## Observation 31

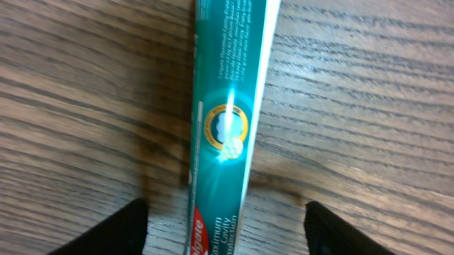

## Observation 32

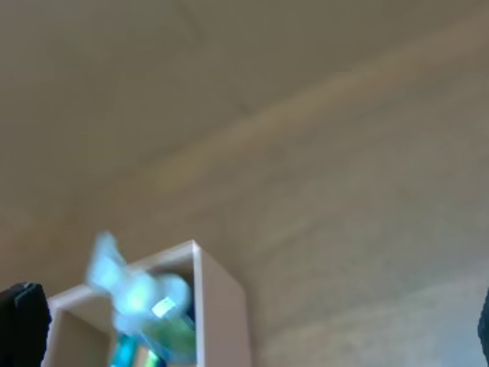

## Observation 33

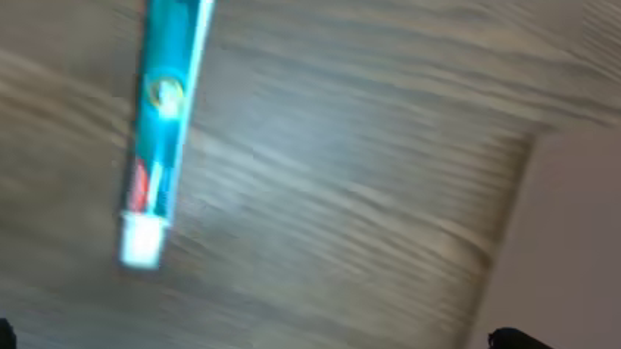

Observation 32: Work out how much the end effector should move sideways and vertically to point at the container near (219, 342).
35 millimeters left, 258 millimeters down
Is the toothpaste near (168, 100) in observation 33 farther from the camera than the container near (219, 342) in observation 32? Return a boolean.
false
